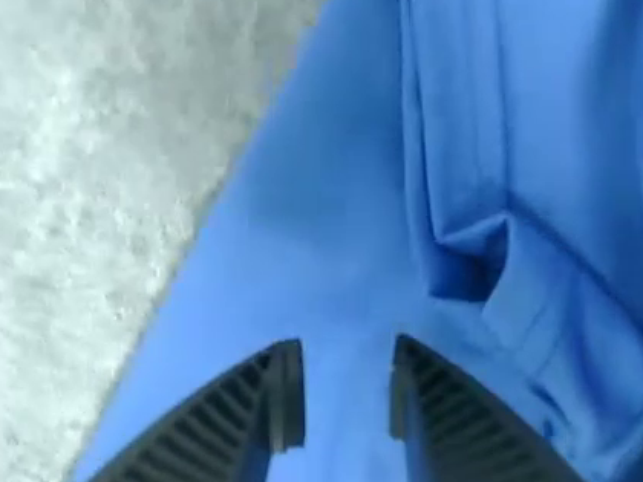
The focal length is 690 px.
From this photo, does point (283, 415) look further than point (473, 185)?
No

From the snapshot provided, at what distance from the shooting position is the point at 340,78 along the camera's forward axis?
0.536ft

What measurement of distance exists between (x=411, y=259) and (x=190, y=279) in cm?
5.8

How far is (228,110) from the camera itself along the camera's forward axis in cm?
17.0

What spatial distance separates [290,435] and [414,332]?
5.9 cm

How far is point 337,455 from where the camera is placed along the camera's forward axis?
7.26 inches

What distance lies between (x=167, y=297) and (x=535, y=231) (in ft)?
0.313

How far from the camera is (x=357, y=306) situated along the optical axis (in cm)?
17.5

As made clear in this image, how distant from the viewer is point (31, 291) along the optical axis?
192 millimetres

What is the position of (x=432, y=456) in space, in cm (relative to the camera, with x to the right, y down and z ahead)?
(1.6, 3.1, 9.8)

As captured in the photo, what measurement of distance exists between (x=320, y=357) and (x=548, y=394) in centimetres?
5.7

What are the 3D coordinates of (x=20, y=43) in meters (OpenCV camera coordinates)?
(-0.076, -0.050, 0.177)

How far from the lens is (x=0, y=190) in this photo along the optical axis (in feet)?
0.614

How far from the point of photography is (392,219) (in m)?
0.168

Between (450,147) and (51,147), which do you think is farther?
(51,147)

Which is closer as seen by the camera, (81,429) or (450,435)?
(450,435)

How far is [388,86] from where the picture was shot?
0.162 metres

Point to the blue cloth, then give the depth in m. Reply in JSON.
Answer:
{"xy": [576, 101], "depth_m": 0.152}
